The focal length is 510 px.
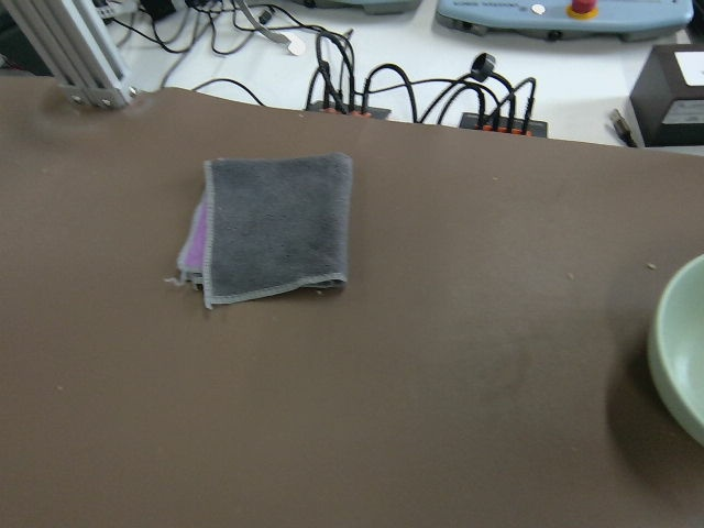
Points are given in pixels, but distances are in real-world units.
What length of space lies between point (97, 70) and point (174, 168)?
0.372 feet

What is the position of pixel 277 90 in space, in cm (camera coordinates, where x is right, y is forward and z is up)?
(-9.4, 63.5, 21.4)

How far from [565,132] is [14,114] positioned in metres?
0.572

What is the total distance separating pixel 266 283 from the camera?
0.374 m

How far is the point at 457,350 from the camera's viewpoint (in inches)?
13.51

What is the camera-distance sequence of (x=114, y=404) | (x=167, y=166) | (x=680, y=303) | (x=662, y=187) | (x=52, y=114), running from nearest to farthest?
1. (x=680, y=303)
2. (x=114, y=404)
3. (x=662, y=187)
4. (x=167, y=166)
5. (x=52, y=114)

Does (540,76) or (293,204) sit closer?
(293,204)

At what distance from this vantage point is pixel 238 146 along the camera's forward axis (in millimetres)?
454

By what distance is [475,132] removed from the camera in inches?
17.24

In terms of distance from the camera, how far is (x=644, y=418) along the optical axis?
31.1 centimetres

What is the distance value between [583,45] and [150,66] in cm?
55.7

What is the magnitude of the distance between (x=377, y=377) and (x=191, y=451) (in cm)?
12.8

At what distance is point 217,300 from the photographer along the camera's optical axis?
0.374 metres

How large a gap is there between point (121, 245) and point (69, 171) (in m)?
0.108

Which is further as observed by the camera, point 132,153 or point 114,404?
point 132,153

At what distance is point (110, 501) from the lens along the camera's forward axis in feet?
1.033

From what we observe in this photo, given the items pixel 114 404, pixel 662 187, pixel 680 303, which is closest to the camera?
pixel 680 303

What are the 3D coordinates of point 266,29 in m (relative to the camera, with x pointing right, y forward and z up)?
(-0.118, 0.692, 0.318)

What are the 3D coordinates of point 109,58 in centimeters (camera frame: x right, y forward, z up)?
(-21.7, 45.2, 18.1)

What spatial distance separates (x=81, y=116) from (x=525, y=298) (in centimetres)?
44.2

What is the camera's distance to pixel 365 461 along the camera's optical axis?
0.313m

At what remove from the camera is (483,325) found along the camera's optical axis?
35.0 centimetres

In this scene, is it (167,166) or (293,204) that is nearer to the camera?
(293,204)
